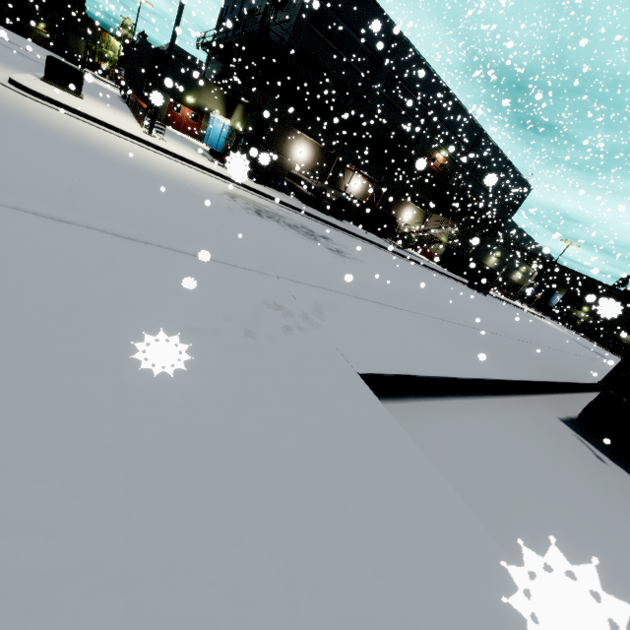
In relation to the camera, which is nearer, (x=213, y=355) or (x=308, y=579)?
(x=308, y=579)

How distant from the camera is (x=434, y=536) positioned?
2.21 meters

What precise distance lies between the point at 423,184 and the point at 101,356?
131ft

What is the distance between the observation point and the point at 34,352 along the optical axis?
6.53ft

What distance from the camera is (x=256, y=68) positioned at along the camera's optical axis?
27016 mm

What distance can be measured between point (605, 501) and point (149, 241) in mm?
7972

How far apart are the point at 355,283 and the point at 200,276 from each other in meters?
5.87

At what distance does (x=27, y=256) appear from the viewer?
2.80 meters

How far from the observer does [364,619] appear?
5.12ft

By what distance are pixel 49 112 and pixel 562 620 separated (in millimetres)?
14856

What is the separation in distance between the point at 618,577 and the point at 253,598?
4547 mm

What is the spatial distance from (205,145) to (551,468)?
3330cm

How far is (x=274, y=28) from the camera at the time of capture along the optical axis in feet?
83.5

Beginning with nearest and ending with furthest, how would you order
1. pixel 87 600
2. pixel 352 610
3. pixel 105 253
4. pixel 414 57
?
1. pixel 87 600
2. pixel 352 610
3. pixel 105 253
4. pixel 414 57

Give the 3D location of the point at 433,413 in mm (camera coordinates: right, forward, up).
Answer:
(1830, 4859, -1526)

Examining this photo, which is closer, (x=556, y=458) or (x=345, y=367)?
(x=345, y=367)

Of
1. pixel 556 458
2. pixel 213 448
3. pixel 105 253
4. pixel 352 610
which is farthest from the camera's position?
pixel 556 458

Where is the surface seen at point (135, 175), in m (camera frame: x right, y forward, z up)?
(-4.68, 8.20, 3.63)

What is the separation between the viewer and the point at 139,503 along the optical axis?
154cm

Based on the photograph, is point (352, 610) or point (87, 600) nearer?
point (87, 600)

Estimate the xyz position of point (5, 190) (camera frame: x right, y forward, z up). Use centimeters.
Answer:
(-418, 426, 168)

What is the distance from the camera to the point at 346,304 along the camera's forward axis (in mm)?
6031

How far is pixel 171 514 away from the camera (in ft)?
5.14
